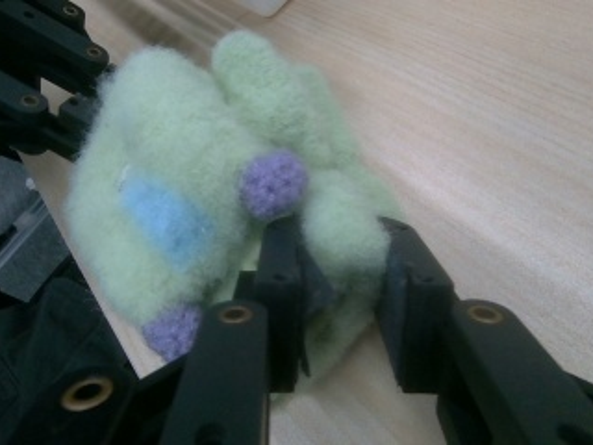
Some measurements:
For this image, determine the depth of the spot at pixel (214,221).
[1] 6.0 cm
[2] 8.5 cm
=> [2] 8.5 cm
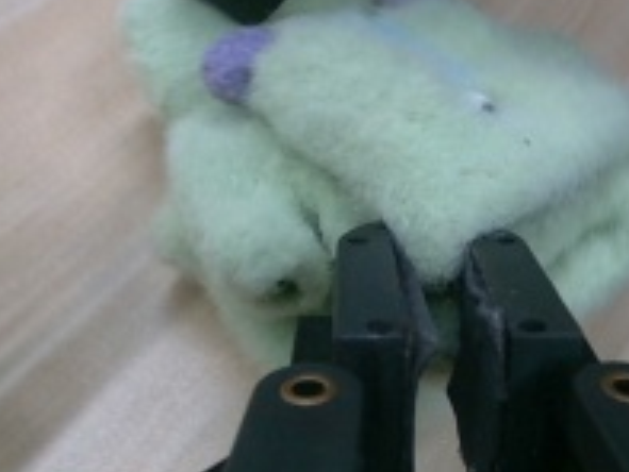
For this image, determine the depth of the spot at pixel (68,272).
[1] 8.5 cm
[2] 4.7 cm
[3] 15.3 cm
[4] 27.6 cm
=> [3] 15.3 cm
